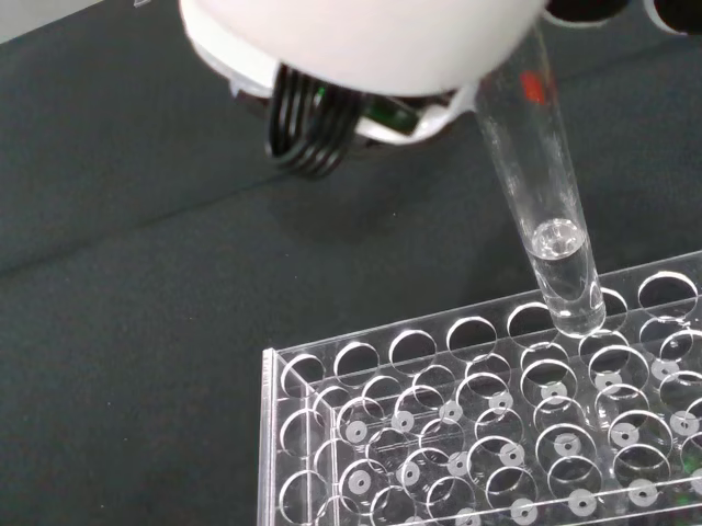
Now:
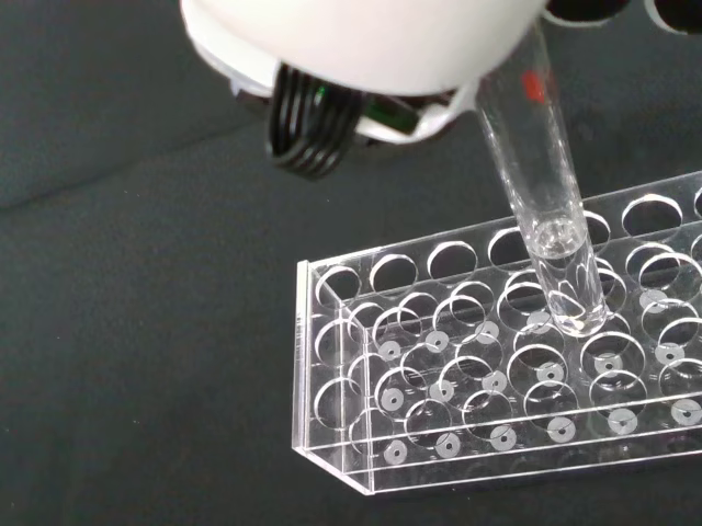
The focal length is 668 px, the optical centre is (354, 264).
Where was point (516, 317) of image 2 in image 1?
[478, 398]
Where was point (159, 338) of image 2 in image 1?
[127, 417]
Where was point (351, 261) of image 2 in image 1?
[316, 348]
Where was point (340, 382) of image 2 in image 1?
[306, 474]
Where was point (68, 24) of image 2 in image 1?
[41, 97]
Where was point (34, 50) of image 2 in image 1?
[7, 123]
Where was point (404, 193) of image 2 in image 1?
[370, 271]
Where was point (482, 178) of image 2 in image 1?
[444, 257]
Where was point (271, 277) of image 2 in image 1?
[240, 355]
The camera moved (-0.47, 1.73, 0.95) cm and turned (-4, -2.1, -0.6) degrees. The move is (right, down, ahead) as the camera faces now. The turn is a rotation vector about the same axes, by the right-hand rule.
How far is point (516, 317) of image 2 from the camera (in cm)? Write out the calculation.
Match in image 1: (478, 398)
Lens distortion: small
With the camera's turn undone = (478, 398) rotated by (4, 2.1, 0.6) degrees = (501, 352)
Parallax in y = 352 - 317 = 35 px
Pixels from centre = 352 - 264 = 88 px
Depth = (focal length * move down - pixels from centre * move ahead) / parallax = (668 * 1.73 - 88 * 0.95) / 35 = (1155.64 - 83.6) / 35 = 1072.04 / 35 = 30.6 cm
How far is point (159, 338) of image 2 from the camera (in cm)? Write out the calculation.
Match in image 1: (127, 417)
Lens distortion: small
With the camera's turn undone = (127, 417) rotated by (4, 2.1, 0.6) degrees = (155, 365)
Parallax in y = 365 - 338 = 27 px
Pixels from centre = 365 - 264 = 101 px
Depth = (focal length * move down - pixels from centre * move ahead) / parallax = (668 * 1.73 - 101 * 0.95) / 27 = (1155.64 - 95.95) / 27 = 1059.69 / 27 = 39.2 cm
